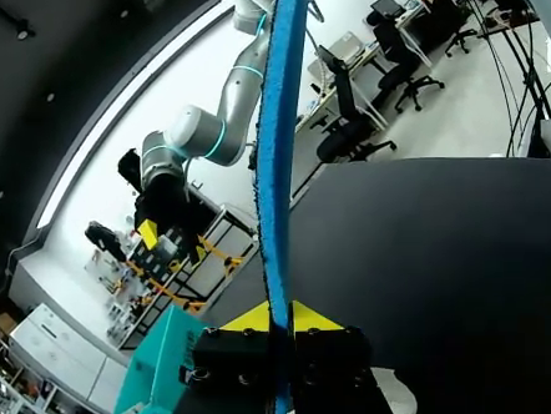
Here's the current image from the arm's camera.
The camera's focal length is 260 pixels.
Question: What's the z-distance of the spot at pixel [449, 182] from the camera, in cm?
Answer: about 38.8 centimetres

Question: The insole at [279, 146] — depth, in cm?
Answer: about 6.9 centimetres

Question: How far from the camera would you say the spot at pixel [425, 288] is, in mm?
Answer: about 303 millimetres

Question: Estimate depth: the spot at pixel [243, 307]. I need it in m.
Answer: about 0.712 metres

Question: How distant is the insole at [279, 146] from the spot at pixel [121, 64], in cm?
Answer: about 342.7 centimetres

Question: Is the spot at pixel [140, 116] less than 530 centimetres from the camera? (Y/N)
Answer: Y

